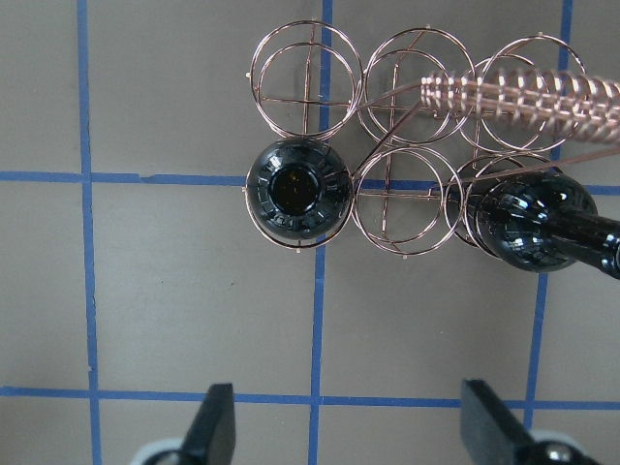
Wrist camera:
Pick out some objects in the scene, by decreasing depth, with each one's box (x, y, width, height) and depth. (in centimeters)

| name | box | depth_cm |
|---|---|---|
| dark glass bottle | [466, 170, 154, 109] | 28.4 |
| dark glass bottle | [246, 138, 107, 102] | 21.0 |

